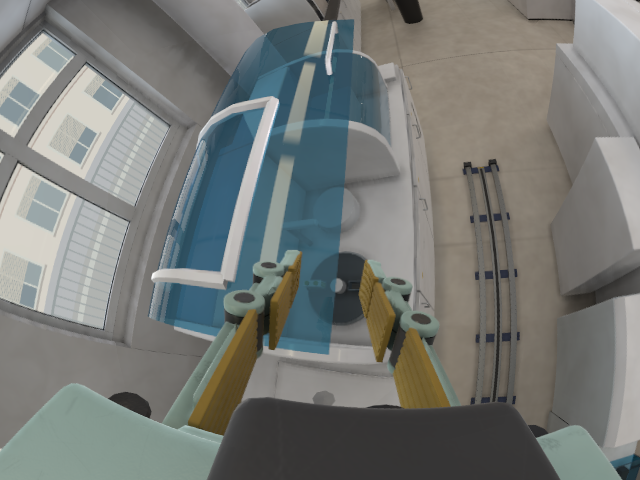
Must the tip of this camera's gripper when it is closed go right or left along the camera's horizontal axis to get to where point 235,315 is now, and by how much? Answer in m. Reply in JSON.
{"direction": "left", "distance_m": 0.049}

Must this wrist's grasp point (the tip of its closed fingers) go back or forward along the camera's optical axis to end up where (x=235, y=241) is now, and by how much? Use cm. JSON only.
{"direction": "forward", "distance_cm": 15.4}

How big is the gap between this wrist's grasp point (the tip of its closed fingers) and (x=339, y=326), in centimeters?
101.1

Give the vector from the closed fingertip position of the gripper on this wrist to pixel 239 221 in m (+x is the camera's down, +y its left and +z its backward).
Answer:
(-0.060, 0.120, -0.164)

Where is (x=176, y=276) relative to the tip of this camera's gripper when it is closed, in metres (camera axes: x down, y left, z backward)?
(0.020, 0.219, -0.157)

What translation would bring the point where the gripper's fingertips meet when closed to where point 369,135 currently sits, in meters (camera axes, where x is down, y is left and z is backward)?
(-0.459, -0.193, -0.836)

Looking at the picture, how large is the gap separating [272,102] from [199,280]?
0.33 meters

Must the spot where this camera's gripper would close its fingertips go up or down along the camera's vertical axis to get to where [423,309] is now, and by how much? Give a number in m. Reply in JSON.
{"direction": "down", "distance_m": 0.289}

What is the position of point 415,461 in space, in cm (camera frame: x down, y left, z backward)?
(1.8, -0.8, -1.6)

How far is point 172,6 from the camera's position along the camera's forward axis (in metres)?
1.30

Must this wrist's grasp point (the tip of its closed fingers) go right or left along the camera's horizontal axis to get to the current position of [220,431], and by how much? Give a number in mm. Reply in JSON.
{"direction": "left", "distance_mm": 42}

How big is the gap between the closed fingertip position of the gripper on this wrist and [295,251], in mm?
39

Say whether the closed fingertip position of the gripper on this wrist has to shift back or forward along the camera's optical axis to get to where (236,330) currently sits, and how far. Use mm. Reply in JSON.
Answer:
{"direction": "back", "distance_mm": 96}

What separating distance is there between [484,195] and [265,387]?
6.618 feet

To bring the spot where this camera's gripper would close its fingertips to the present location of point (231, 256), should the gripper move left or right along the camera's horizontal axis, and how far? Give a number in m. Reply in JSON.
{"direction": "left", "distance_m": 0.126}

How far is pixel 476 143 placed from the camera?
6.734ft

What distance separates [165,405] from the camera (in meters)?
1.56

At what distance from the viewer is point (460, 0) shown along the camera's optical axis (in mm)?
2877

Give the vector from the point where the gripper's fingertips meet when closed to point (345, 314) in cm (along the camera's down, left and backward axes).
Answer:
(28.3, -10.0, -92.3)
